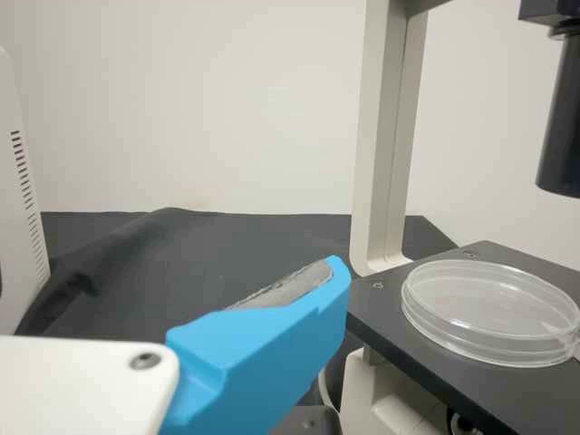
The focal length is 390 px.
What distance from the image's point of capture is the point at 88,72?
101.6cm

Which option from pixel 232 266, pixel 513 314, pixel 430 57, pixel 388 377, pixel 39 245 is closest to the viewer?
pixel 513 314

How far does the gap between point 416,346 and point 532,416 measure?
56 mm

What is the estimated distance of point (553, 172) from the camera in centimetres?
19.3

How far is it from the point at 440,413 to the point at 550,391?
4.15 inches

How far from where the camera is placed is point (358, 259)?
12.78 inches

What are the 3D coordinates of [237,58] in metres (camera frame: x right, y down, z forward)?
(-0.130, -0.391, 0.981)

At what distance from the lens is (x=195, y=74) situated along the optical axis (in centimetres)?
99.9

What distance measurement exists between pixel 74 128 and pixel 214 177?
15.29 inches

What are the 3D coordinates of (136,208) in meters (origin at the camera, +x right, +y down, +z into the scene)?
(-0.439, -0.022, 1.128)

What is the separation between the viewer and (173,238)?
2.868ft

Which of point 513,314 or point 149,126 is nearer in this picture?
point 513,314

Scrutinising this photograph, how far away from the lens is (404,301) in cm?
24.1

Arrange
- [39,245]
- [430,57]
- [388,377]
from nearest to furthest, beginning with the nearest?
1. [388,377]
2. [39,245]
3. [430,57]

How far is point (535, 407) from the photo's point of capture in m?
0.166

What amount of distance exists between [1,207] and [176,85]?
0.624m

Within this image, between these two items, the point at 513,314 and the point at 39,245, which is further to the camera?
the point at 39,245

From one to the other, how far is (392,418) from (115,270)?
55.9cm

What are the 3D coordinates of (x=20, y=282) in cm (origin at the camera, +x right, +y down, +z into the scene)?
(-35.6, 8.7, 52.6)

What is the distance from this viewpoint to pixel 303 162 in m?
1.049

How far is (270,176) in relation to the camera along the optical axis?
1067mm

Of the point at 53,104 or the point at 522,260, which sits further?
the point at 53,104

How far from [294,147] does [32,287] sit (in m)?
0.669
